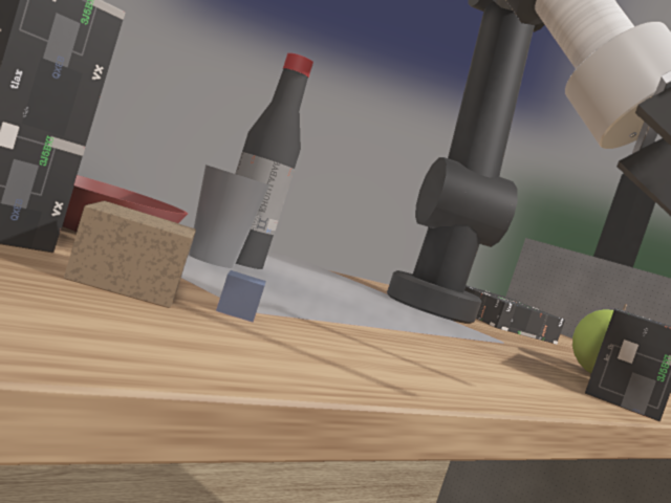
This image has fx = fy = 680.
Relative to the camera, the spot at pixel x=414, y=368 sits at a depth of 472 mm.
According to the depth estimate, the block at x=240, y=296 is 449 mm from the camera.
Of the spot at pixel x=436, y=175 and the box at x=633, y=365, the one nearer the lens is the box at x=633, y=365.
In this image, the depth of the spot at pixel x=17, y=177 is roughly 436 mm.
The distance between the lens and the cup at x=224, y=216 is 654 mm.
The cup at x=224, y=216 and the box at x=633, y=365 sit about 391 mm from each other.
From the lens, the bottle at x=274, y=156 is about 718 mm away.
